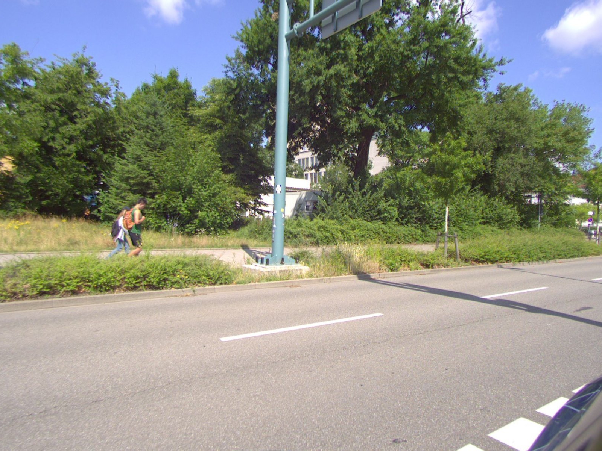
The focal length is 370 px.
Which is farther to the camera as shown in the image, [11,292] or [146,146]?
[146,146]

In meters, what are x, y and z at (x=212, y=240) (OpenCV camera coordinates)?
(-3.79, 0.63, 15.76)

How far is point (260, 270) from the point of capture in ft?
30.1

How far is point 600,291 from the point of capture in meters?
9.44

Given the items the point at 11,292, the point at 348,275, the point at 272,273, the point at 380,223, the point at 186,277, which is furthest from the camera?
the point at 380,223

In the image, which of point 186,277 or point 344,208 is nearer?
point 186,277

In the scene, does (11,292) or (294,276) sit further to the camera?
(294,276)

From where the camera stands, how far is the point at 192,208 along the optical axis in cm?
1693

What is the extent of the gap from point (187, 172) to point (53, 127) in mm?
9634

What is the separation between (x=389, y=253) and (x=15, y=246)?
11871mm

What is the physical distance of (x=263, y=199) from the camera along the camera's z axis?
201ft

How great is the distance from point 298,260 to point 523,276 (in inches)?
271

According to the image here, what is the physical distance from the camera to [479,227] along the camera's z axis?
84.3 feet

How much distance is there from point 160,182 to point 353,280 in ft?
37.3

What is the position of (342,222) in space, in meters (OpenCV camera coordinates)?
(2.06, -0.15, 19.21)

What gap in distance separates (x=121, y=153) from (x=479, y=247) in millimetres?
20078

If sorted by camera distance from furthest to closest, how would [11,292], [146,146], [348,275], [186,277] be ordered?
[146,146] → [348,275] → [186,277] → [11,292]

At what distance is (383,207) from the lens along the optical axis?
20474mm

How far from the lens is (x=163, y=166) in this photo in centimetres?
1732

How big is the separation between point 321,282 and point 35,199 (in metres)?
24.1

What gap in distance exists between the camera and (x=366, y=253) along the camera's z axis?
1208 centimetres

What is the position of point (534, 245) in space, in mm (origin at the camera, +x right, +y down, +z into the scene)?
(9627, 815, 16174)

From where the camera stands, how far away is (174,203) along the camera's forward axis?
52.6ft
